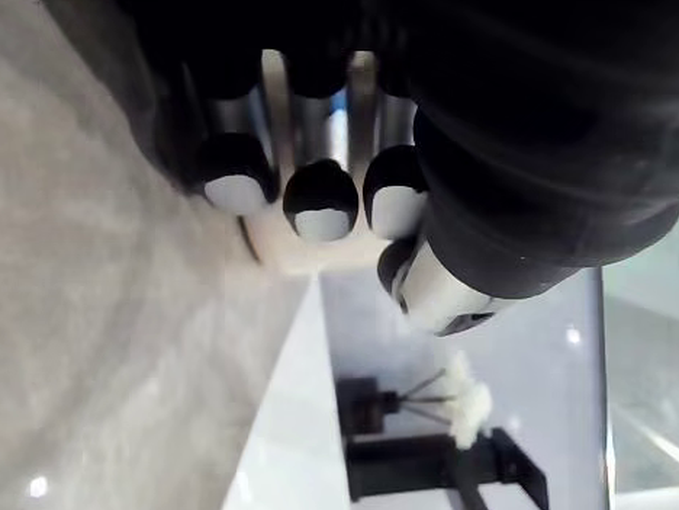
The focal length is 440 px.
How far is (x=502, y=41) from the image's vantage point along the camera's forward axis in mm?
51

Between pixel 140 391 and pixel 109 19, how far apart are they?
0.07 metres

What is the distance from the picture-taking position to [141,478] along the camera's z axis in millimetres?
79

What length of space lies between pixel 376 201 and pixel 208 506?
0.09 m

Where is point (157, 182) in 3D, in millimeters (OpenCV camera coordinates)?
(-40, -16, 94)

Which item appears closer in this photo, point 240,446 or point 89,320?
point 89,320

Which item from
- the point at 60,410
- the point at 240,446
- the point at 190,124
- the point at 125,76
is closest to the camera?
the point at 60,410

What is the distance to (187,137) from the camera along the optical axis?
10.7cm

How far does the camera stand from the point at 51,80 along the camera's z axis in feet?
0.20

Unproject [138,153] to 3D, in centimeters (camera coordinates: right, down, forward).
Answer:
(-4.0, -2.0, 8.6)

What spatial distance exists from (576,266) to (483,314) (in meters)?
0.03

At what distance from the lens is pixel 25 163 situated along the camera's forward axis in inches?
2.15

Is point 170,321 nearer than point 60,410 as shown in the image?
No

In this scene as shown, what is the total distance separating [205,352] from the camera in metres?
0.11

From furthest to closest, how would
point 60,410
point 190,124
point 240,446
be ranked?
point 240,446, point 190,124, point 60,410

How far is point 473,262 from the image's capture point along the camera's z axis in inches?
3.13

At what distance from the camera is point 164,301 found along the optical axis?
9.1cm

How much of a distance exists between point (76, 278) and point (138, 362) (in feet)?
0.08

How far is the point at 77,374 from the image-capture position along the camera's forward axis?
0.201ft

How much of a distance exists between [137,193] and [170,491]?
0.207ft

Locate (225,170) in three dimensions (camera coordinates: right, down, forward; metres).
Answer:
(-0.027, -0.019, 0.101)

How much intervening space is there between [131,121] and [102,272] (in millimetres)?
31

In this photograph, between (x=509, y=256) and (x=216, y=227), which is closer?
(x=509, y=256)
